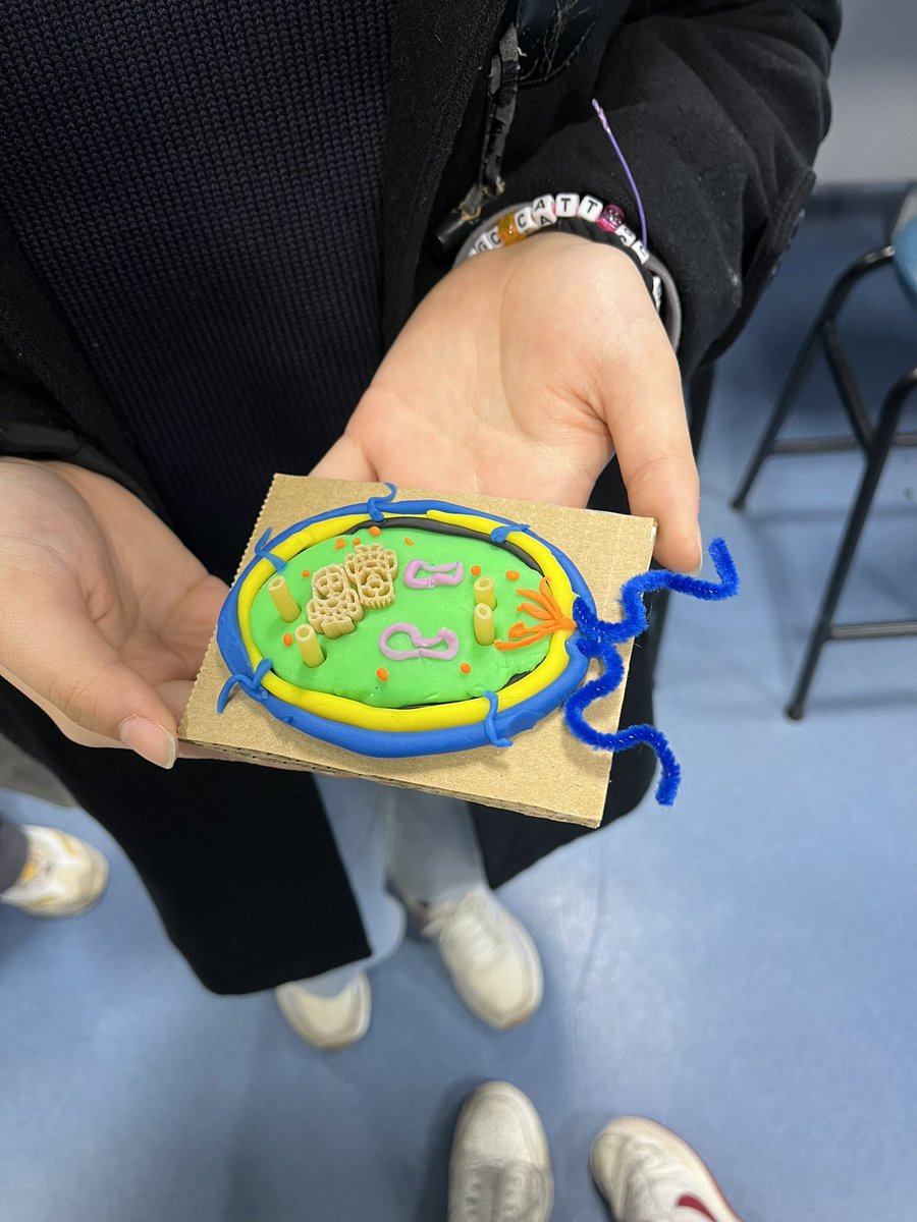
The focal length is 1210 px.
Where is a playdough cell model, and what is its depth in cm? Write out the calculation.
Location: (429, 631)
Edge pixels: (220, 617), (734, 592)
Size in pixels = sqrt((734 - 220)**2 + (617 - 592)**2) = 515 px
Actual size ~ 16.3 cm
Depth = focal length * actual size / size in pixels = 1210 * 16.3 / 515 = 38.3 cm
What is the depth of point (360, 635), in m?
0.387
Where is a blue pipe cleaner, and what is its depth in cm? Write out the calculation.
Location: (612, 661)
Edge pixels: (605, 750), (715, 539)
Size in pixels = sqrt((715 - 605)**2 + (750 - 539)**2) = 238 px
Actual size ~ 7.3 cm
Depth = focal length * actual size / size in pixels = 1210 * 7.3 / 238 = 37.1 cm
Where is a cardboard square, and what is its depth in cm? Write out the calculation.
Location: (483, 769)
Edge pixels: (190, 703), (630, 652)
Size in pixels = sqrt((630 - 190)**2 + (703 - 652)**2) = 443 px
Actual size ~ 13.8 cm
Depth = focal length * actual size / size in pixels = 1210 * 13.8 / 443 = 37.7 cm
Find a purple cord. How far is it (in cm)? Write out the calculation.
Location: (625, 169)
Edge pixels: (593, 98), (648, 244)
Size in pixels = sqrt((648 - 593)**2 + (244 - 98)**2) = 156 px
Actual size ~ 5.5 cm
Depth = focal length * actual size / size in pixels = 1210 * 5.5 / 156 = 42.7 cm
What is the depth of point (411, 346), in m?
0.434
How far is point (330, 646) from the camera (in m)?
0.388
